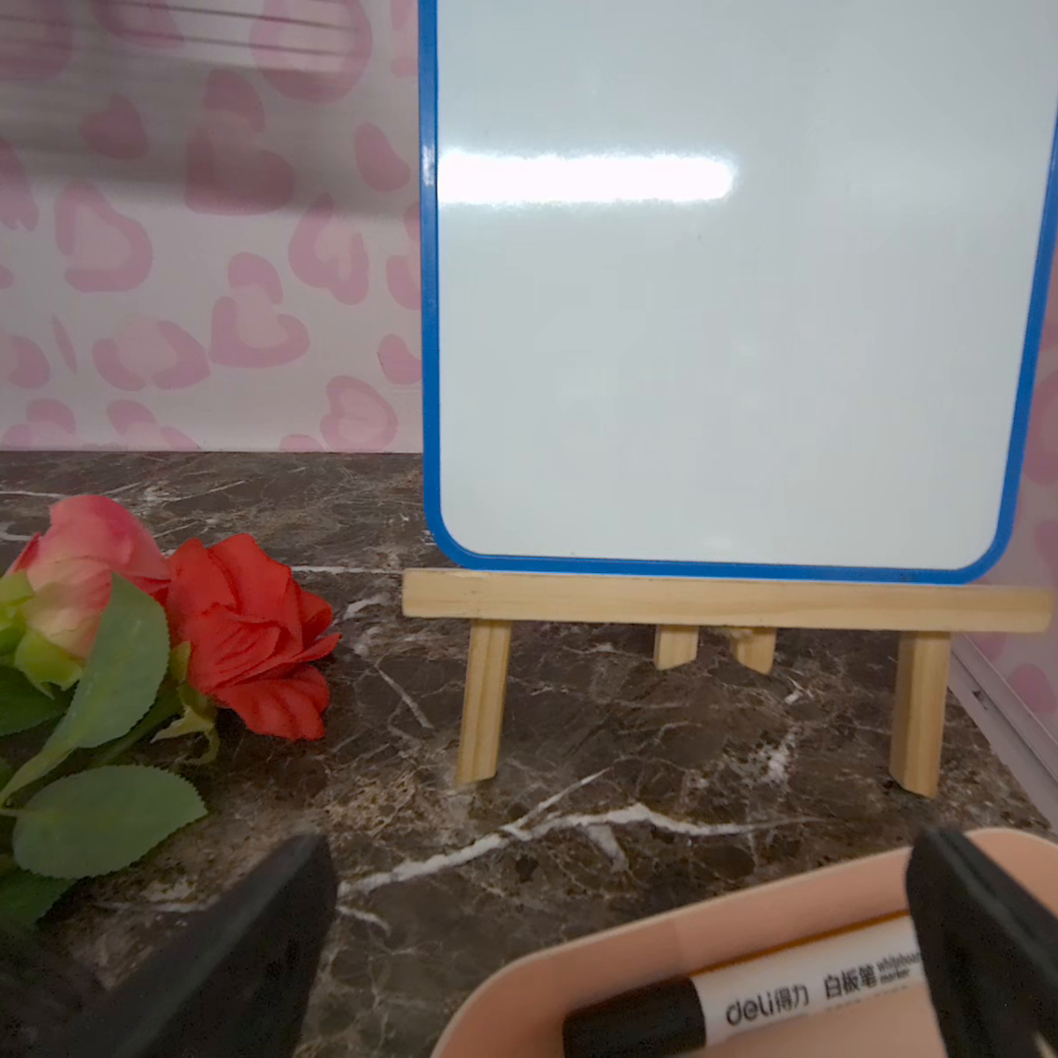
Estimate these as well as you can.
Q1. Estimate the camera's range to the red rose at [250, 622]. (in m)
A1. Somewhere near 0.23 m.

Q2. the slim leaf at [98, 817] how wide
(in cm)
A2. I'd put it at 3 cm.

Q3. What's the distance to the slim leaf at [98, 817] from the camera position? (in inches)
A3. I'd say 8 in.

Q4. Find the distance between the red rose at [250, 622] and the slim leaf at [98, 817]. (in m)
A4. It comes to 0.07 m.

